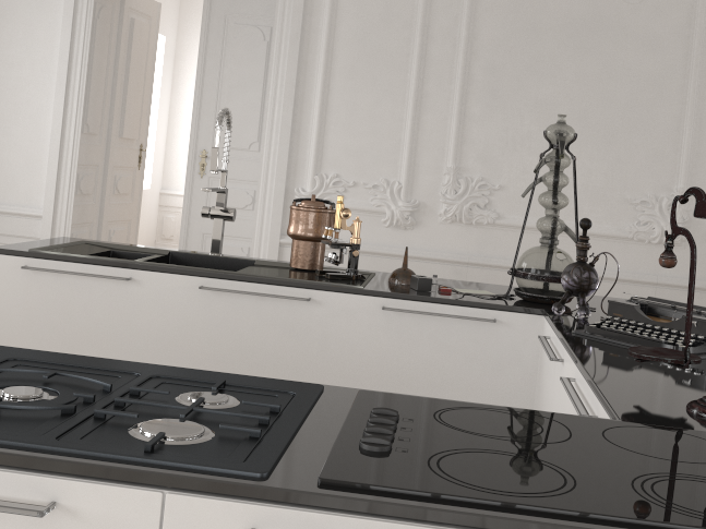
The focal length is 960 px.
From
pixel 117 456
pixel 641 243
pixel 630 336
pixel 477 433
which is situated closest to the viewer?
pixel 117 456

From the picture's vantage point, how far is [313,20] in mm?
6052

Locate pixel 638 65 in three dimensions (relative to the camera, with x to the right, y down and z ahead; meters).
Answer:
(1.77, -1.23, 5.86)

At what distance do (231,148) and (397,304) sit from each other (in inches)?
150

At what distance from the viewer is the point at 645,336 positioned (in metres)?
2.53

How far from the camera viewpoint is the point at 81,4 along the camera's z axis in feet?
20.3

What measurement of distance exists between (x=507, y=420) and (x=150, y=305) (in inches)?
76.1

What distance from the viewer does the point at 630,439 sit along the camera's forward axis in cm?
155

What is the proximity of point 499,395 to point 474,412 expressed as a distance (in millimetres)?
1597

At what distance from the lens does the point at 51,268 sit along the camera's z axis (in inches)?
130

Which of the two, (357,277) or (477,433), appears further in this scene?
(357,277)

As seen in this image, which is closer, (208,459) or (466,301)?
(208,459)

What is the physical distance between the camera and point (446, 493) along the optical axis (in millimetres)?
1200

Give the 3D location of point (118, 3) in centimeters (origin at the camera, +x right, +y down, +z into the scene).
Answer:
(-166, -184, 673)

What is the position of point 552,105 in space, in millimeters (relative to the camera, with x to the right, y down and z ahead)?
(1248, -994, 5937)

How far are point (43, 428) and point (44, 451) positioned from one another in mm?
91

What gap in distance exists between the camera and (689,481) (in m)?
1.35

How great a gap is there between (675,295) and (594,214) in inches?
27.5

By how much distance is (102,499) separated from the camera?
120 centimetres

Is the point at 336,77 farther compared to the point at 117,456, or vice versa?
the point at 336,77

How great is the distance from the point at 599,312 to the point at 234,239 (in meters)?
3.97

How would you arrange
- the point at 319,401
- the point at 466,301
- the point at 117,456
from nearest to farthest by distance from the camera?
the point at 117,456
the point at 319,401
the point at 466,301

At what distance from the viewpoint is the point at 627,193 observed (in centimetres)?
593
